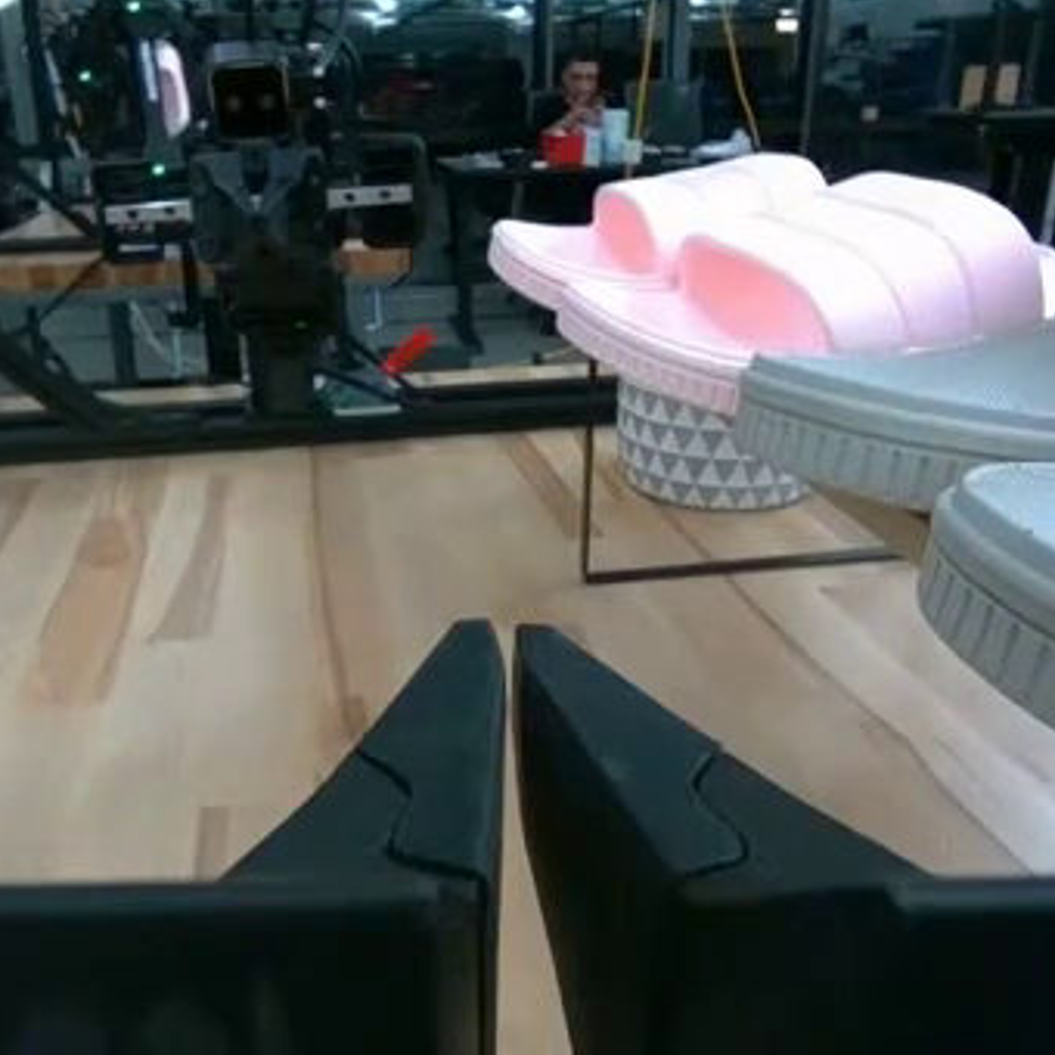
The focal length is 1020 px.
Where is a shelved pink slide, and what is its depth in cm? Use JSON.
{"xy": [619, 249], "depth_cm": 40.4}
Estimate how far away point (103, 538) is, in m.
0.61
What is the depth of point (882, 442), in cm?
21.0
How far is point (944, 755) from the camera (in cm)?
39.9
